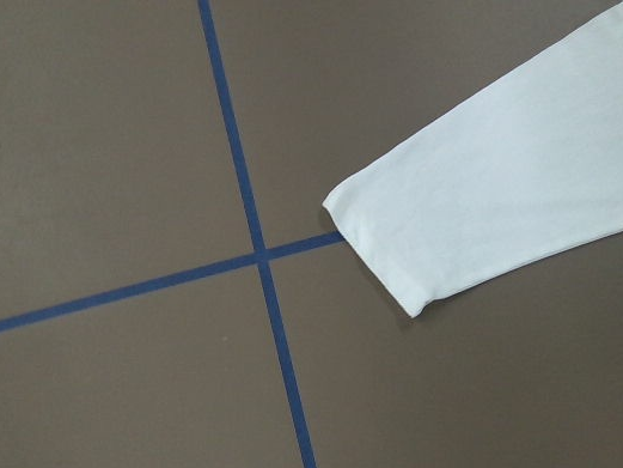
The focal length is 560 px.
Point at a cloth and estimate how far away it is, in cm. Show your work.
Location: (576, 150)
Edge pixels: (499, 80), (598, 237)
Span in the image = √((598 - 499)² + (237 - 80)²) = 186 px
Physical span ≈ 15.8 cm
Depth = focal length · physical span / span in the image = 560 · 15.8 / 186 = 47.6 cm
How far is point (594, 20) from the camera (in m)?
0.480
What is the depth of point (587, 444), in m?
0.442
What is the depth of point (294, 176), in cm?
48.5
